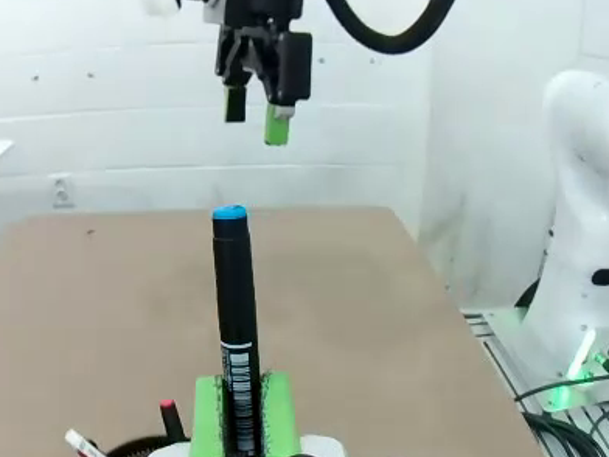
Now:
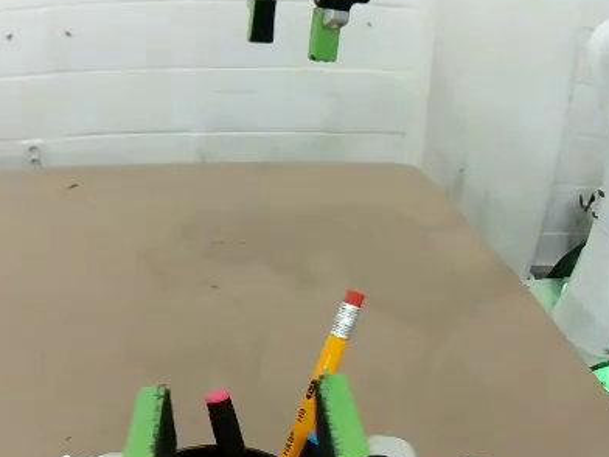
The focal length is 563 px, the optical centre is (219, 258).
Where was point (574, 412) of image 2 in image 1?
[483, 426]
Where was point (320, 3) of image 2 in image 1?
[271, 101]
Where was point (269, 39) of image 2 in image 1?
[242, 119]
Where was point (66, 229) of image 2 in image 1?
[84, 271]
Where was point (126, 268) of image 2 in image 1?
[131, 305]
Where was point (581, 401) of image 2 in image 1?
[493, 418]
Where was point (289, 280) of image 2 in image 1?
[261, 316]
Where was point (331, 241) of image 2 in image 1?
[302, 282]
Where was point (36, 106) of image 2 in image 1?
[61, 143]
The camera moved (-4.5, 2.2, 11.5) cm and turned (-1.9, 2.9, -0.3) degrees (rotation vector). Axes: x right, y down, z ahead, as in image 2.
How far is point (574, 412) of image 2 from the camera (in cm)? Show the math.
Same point in image 1: (483, 426)
Lens distortion: too large to triangulate
Depth by eye ≈ 33.0 cm
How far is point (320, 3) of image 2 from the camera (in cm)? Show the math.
Same point in image 1: (271, 101)
Lens distortion: too large to triangulate
Depth by eye ≈ 34.3 cm
